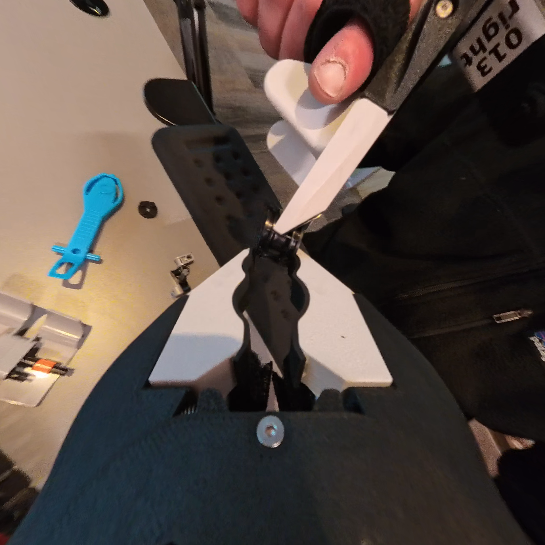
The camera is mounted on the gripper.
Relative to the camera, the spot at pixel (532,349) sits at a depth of two hundred eleven millimetres.
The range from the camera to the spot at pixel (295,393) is two hundred nineteen millimetres.
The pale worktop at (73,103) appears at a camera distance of two hundred millimetres.
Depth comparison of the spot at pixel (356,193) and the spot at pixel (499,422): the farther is the spot at pixel (356,193).
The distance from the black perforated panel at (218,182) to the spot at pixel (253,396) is two hundred ten millimetres.
